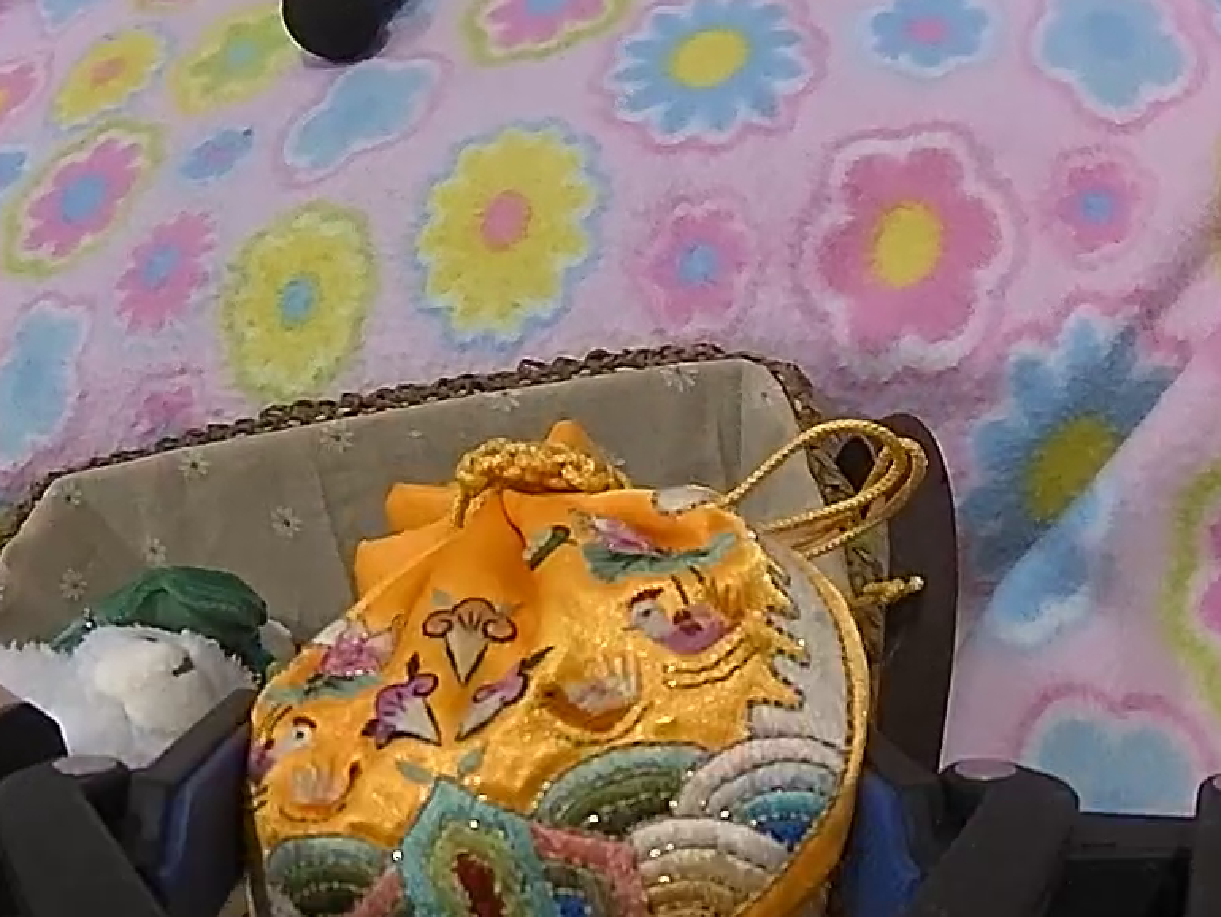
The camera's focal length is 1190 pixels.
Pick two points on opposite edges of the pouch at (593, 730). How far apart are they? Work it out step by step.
Physical size: about 6.1 cm
Edges: (251, 725), (865, 734)
Size in pixels = sqrt((865 - 251)^2 + (734 - 725)^2) = 614 px
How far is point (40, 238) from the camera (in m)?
0.409
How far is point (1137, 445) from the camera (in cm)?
26.3
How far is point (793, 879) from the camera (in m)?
0.101
